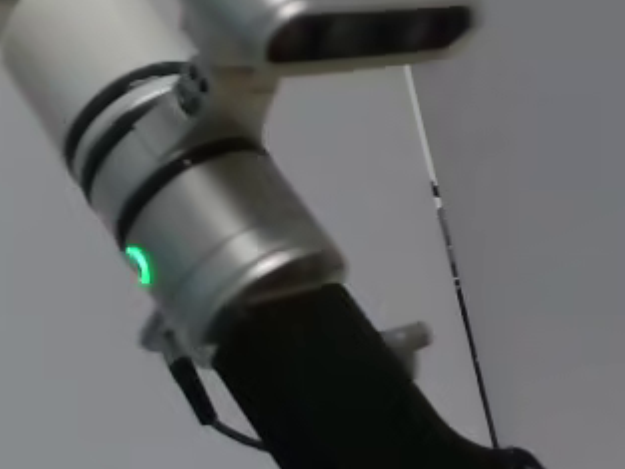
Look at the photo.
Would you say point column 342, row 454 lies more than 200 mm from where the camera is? Yep.
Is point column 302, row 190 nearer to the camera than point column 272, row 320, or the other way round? Point column 272, row 320.
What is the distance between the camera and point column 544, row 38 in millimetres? 806 mm.
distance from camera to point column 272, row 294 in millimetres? 374 mm.
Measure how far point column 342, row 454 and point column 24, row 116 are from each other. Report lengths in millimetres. 556 mm.
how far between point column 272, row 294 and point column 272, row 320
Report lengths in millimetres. 8 mm.
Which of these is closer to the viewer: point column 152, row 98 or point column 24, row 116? Point column 152, row 98.
